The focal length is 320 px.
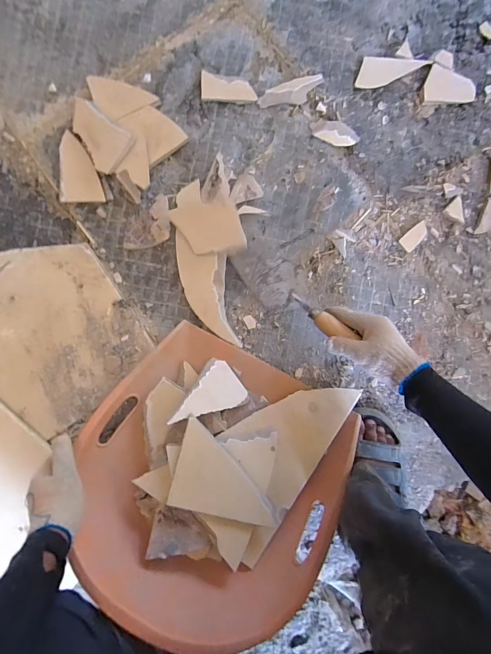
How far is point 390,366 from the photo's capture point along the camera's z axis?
454mm

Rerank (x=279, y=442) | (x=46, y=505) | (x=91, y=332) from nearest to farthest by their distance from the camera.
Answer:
1. (x=46, y=505)
2. (x=279, y=442)
3. (x=91, y=332)

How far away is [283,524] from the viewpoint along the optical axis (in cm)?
54.2

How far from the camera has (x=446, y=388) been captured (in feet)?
1.442

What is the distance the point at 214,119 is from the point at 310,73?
19.9cm

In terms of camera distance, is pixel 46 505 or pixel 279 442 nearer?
pixel 46 505

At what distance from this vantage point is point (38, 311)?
593 millimetres

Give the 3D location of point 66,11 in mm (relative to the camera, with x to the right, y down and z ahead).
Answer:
(-344, -609, 620)

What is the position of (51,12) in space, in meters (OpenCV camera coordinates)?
(-0.372, -0.604, 0.618)

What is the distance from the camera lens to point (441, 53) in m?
0.591

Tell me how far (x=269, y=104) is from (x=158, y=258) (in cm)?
35.7

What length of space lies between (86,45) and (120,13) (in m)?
0.090

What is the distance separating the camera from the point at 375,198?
1.976ft

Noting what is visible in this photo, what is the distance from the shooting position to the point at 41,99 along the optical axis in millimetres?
611

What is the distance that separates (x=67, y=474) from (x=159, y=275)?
352mm

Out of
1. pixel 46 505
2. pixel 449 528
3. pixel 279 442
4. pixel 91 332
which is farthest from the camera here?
pixel 449 528

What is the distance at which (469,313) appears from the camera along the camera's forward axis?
60.2 centimetres

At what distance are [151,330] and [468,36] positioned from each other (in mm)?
806

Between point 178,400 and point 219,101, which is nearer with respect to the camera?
point 178,400

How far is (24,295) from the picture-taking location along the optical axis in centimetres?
59.6

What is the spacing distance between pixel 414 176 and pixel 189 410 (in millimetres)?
585

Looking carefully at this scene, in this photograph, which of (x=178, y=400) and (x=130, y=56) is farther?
(x=130, y=56)

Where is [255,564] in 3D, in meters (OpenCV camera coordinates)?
(0.016, 0.383, 0.519)
